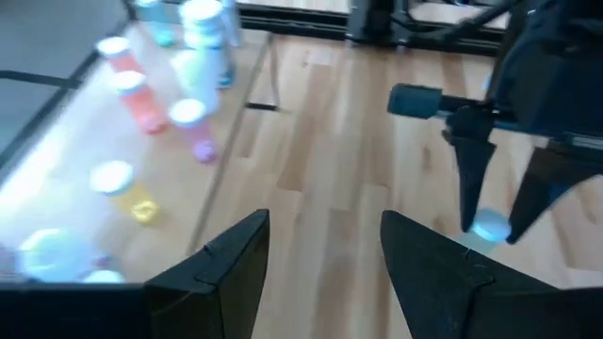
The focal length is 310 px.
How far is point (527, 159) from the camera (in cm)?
47.4
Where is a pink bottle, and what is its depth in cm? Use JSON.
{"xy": [111, 46], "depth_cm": 30.2}
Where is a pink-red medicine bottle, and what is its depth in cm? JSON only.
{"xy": [189, 114], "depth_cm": 25.0}
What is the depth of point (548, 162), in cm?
21.0
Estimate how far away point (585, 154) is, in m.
0.194
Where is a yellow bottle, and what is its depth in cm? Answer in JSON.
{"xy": [114, 183], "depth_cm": 21.5}
